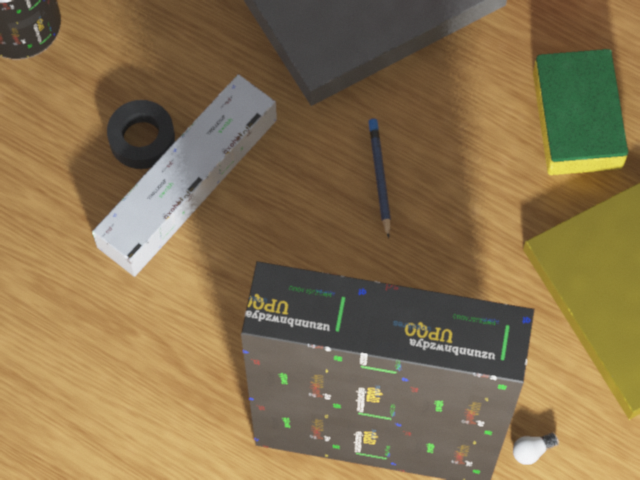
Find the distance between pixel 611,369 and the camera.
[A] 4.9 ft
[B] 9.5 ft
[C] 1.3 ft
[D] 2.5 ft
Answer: A
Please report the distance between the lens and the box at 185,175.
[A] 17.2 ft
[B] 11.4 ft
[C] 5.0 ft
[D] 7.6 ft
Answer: C
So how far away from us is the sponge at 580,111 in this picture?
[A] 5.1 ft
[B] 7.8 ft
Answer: A
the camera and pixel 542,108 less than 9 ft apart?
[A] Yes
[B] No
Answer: A
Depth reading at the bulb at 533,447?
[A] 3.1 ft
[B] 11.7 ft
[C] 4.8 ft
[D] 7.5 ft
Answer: C
